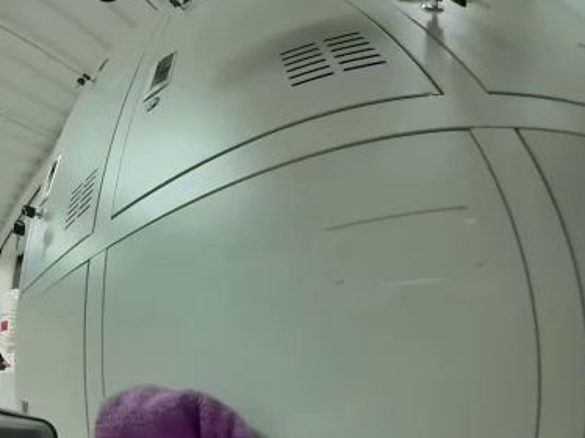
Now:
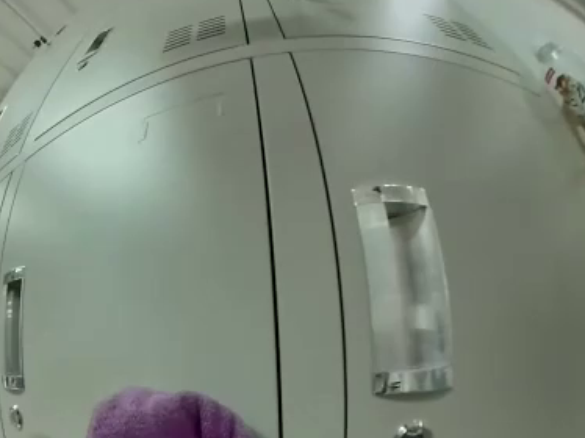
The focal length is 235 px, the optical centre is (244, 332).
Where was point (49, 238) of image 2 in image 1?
hidden
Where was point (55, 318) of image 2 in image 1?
out of view
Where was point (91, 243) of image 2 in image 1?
out of view
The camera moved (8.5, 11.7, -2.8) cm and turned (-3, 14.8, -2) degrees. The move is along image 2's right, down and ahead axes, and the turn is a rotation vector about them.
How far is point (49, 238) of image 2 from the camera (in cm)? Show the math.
Same point in image 1: hidden, so can't triangulate
Estimated depth ≈ 14.5 cm
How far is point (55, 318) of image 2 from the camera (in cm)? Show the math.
Same point in image 1: out of view, so can't triangulate
Estimated depth ≈ 14.0 cm
